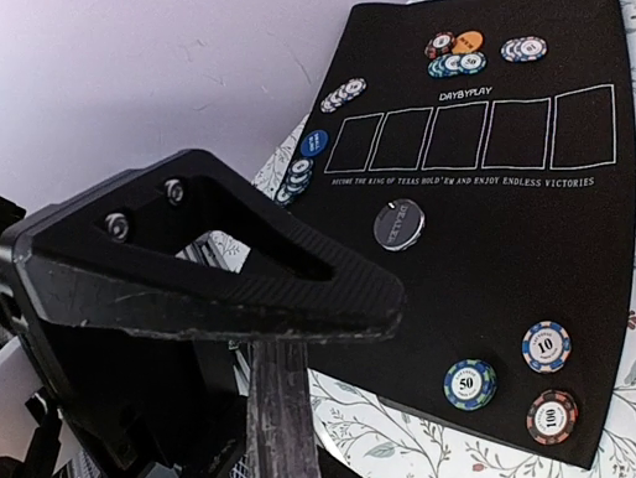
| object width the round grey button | 62 millimeters |
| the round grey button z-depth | 446 millimeters |
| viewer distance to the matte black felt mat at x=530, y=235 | 342 millimeters |
